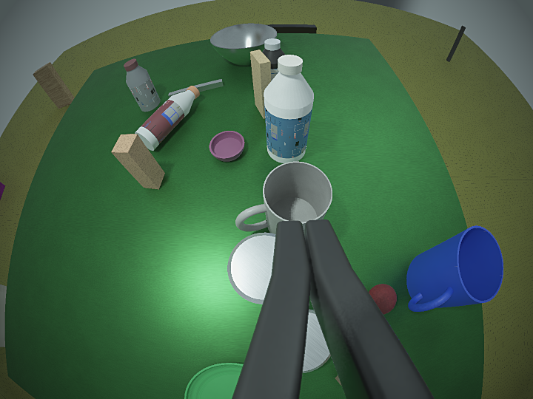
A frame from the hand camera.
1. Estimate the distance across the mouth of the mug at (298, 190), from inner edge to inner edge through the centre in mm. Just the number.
76
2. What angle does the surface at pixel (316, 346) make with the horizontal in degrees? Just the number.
0
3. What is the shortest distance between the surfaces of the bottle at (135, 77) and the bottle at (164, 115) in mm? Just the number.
62
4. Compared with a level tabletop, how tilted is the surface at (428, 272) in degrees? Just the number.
89
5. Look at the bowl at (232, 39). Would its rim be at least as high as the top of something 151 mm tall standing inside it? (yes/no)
no
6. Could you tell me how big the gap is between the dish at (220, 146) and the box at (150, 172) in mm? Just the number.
91
